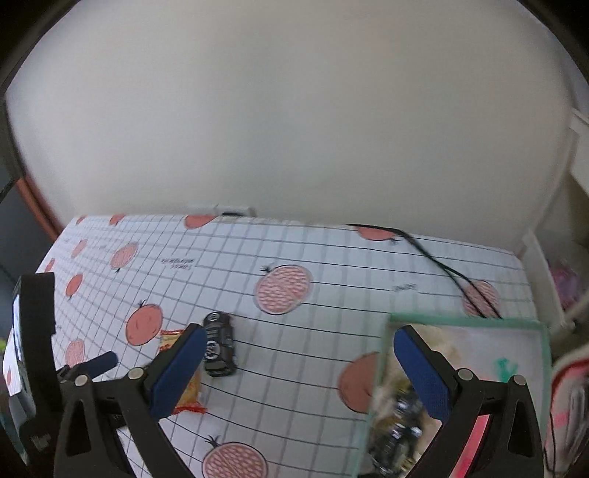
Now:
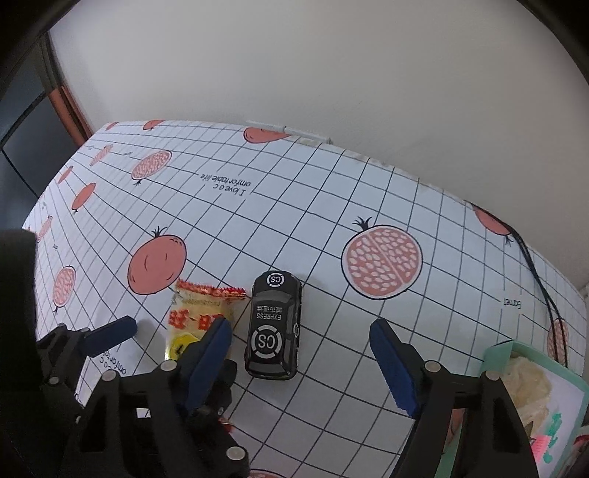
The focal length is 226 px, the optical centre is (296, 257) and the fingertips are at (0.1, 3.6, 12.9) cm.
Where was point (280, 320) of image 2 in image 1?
[217, 336]
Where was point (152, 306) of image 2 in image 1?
[146, 351]
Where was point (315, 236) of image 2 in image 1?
[237, 285]
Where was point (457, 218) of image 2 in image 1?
[340, 242]
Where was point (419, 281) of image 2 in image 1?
[310, 295]
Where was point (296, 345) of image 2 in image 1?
[232, 351]
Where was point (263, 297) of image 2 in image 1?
[207, 327]
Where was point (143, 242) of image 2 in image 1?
[132, 312]
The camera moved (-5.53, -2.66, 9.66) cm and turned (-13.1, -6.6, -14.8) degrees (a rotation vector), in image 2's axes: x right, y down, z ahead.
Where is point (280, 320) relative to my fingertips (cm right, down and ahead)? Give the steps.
In image 1: (217, 336)
Lens distortion: too large to triangulate
Depth ≈ 12.8 cm
Right of the camera = (x − centre x) × depth ÷ focal length = (280 − 296) × 12.8 ÷ 226 = -0.9 cm
Down from the camera = (y − centre y) × depth ÷ focal length = (320 − 257) × 12.8 ÷ 226 = 3.6 cm
From the fingertips = (right, down, depth) − fingertips = (-0.9, 3.6, 12.8) − (0.1, 3.6, 12.9) = (-1.0, 0.0, -0.1) cm
Between the fingers? yes
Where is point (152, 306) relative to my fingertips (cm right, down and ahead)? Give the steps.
In image 1: (146, 351)
Lens distortion: too large to triangulate
Depth ≈ 16.1 cm
Right of the camera ≈ -12.3 cm
Down from the camera ≈ 4.2 cm
From the fingertips = (right, down, depth) − fingertips = (-12.3, 4.2, 16.1) − (0.1, 3.6, 12.9) = (-12.4, 0.6, 3.2) cm
Between the fingers? no
